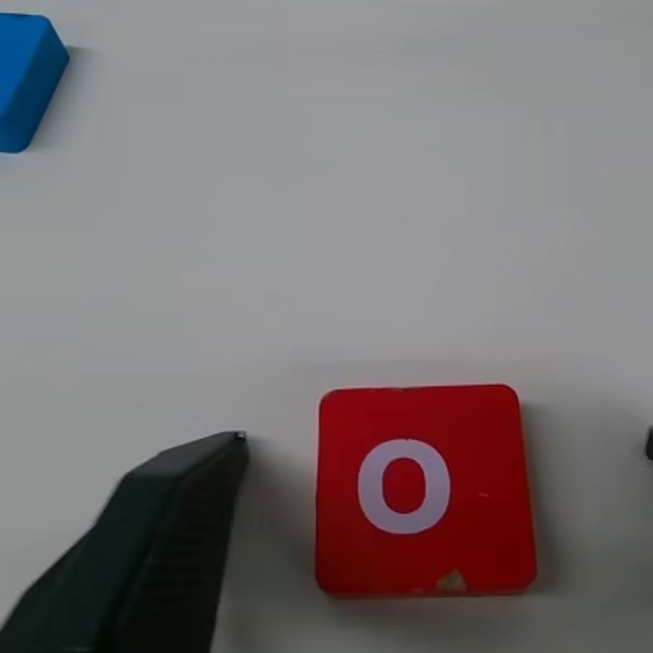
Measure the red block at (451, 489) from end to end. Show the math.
Physical size ≈ 3.0 cm
Opposite edges: (317, 493), (527, 488)
Apparent size = √((527 − 317)² + (493 − 488)²) = 210 px
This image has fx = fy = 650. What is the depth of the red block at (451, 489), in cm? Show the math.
Distance from the camera = focal length × physical size / apparent size = 650 × 3.0 / 210 = 9.3 cm
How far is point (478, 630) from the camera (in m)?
0.09
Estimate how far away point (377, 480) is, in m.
0.09
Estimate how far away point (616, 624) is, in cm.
9.3
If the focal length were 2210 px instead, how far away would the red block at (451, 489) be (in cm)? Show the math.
Distance from the camera = focal length × physical size / apparent size = 2210 × 3.0 / 210 = 31.6 cm
